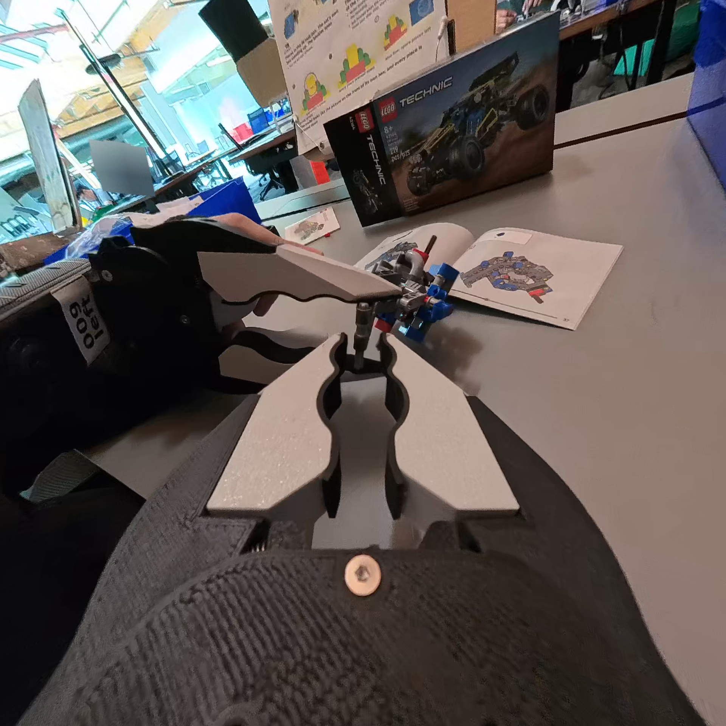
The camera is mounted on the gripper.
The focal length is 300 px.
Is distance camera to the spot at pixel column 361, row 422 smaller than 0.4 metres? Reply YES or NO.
YES

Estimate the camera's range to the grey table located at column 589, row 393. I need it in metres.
It's about 0.177 metres away.

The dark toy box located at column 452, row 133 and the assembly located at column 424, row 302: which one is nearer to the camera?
Pretty sure it's the assembly.

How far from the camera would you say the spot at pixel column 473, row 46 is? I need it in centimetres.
Close to 32.8 centimetres.

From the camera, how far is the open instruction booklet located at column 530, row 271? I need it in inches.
Around 10.1 inches.

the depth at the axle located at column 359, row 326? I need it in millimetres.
I'd say 152 millimetres.

